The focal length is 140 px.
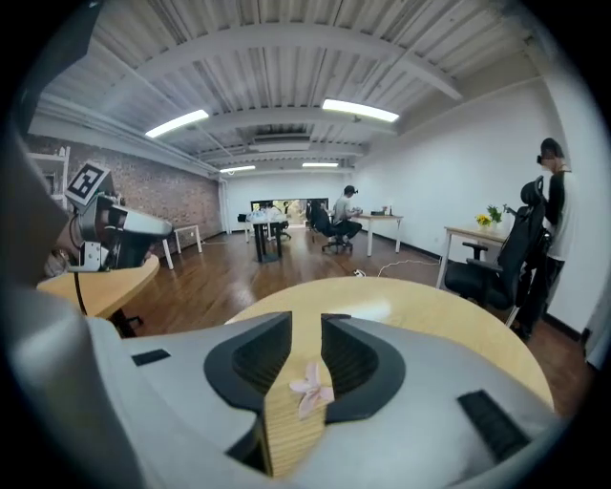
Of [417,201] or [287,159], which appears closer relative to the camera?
[417,201]

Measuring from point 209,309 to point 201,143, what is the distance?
14.575 feet

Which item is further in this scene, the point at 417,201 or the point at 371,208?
the point at 371,208

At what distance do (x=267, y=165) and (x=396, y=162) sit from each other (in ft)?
14.357

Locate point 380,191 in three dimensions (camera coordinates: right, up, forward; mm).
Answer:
(2192, 1507, 3862)

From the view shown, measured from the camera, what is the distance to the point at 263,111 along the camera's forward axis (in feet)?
7.252

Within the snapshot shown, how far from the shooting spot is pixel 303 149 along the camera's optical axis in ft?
12.740

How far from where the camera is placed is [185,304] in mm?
1317

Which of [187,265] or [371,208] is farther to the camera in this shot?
[371,208]

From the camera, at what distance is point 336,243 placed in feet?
10.272

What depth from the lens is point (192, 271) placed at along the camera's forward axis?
7.073 feet

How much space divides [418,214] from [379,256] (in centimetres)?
131.4

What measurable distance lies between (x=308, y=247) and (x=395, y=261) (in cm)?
188.5

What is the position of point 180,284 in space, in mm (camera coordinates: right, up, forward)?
(-1849, -613, 1725)

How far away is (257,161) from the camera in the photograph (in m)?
5.014

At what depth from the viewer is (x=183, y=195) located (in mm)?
3563

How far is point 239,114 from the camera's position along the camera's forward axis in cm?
216.7
